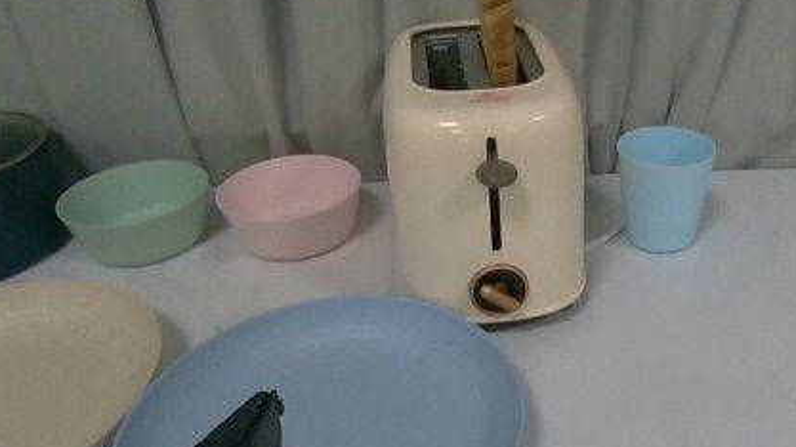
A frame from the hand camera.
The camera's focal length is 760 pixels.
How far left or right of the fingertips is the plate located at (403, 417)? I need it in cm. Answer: 7cm to the left, roughly.
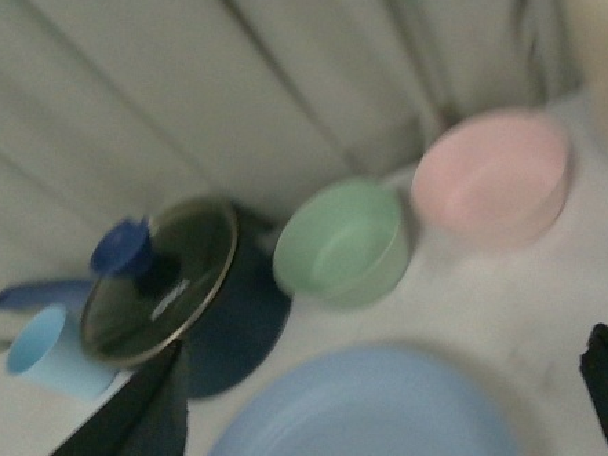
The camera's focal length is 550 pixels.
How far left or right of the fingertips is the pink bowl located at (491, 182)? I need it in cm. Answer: 12cm to the right, roughly.
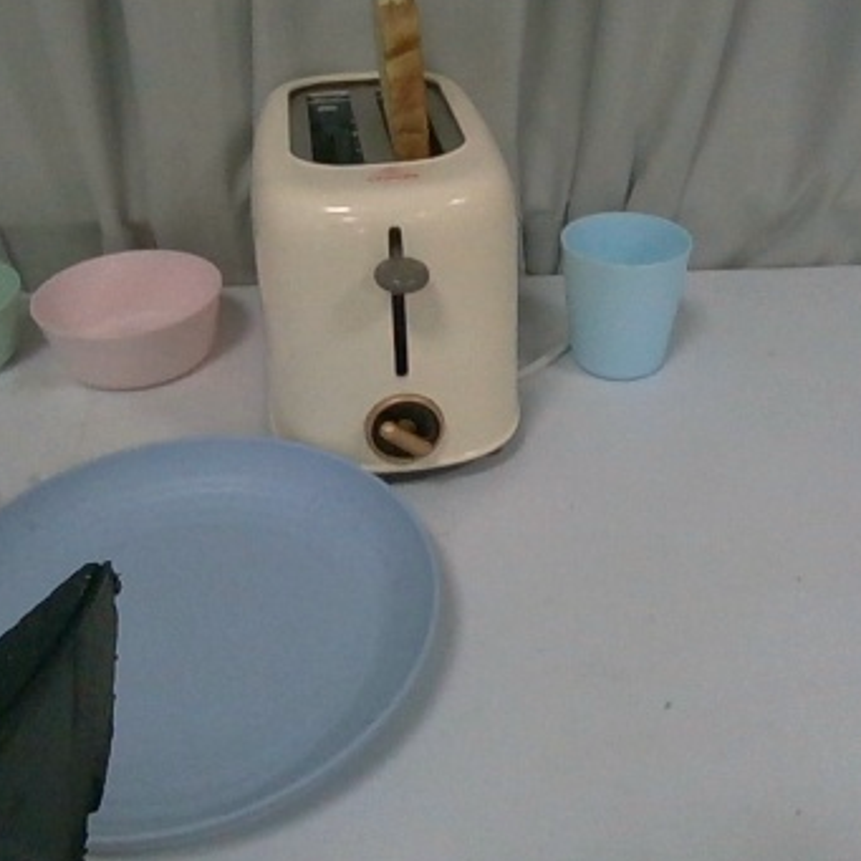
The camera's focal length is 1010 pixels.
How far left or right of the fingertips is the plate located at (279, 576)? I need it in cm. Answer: 7cm to the left, roughly.
